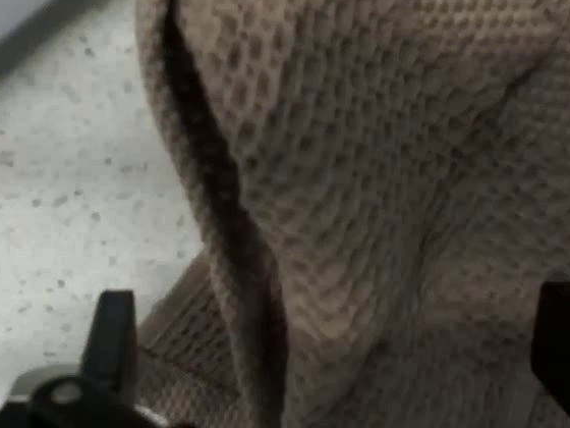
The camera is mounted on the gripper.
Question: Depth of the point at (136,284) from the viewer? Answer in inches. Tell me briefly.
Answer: Close to 7.9 inches.

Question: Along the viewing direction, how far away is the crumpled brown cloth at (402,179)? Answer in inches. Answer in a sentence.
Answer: I'd say 6.2 inches.

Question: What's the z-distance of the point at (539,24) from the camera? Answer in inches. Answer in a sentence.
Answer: The point at (539,24) sits about 6.3 inches away.

